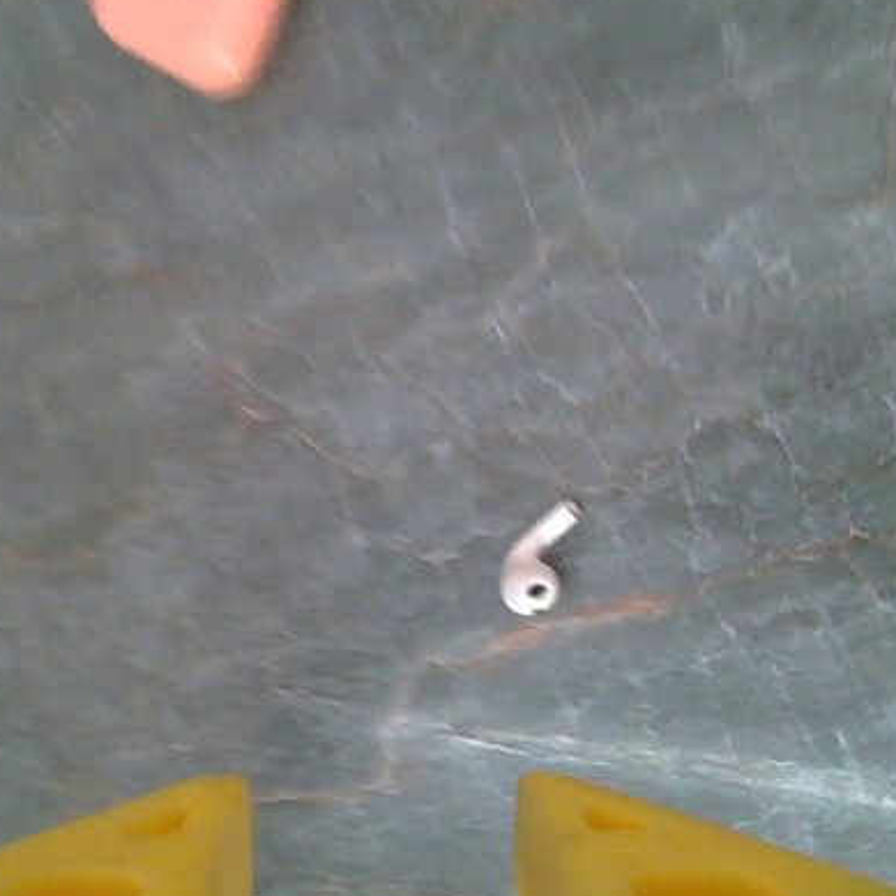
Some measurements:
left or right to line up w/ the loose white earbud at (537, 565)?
right
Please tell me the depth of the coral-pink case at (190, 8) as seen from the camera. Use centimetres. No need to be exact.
25 cm
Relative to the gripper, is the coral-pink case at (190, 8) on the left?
yes
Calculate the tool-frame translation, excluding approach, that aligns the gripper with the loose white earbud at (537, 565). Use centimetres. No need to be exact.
4 cm right, 6 cm down
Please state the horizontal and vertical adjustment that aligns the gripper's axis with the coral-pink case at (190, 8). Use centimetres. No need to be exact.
5 cm left, 8 cm up
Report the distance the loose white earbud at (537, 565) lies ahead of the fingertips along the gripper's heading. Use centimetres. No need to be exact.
14 cm
